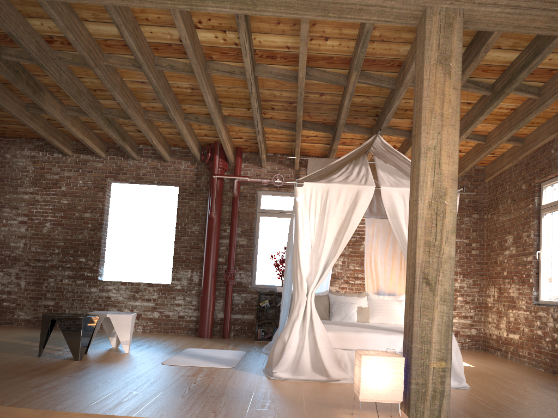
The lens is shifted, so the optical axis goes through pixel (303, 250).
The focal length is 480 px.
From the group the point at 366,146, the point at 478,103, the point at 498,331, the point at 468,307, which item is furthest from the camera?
the point at 468,307

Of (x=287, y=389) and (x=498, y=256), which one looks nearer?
(x=287, y=389)

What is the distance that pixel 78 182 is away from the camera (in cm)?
867

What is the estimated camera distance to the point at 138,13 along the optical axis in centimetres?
479

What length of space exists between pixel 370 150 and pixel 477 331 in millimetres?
4501

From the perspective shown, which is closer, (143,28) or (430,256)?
(430,256)

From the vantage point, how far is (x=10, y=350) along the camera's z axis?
5.79 m

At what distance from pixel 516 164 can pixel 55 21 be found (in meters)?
6.65

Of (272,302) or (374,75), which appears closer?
(374,75)

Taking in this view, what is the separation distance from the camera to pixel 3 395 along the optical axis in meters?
3.69

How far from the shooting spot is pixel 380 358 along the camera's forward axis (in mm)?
3422

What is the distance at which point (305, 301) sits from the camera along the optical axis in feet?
16.7

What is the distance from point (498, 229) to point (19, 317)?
8.50m

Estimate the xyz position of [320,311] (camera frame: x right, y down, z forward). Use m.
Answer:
(0.25, 0.89, 6.99)

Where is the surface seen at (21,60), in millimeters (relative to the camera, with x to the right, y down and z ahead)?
(-3297, -2220, 5614)

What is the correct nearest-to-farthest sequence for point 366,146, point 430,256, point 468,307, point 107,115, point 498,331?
point 430,256, point 366,146, point 107,115, point 498,331, point 468,307

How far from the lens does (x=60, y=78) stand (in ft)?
18.9

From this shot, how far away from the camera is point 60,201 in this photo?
863 cm

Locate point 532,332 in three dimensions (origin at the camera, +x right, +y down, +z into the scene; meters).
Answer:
(3.31, 1.19, 6.93)

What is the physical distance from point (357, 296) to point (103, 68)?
4570mm

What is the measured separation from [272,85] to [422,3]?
2.86 meters

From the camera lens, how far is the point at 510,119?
21.6 ft

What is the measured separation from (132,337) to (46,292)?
2.07 meters
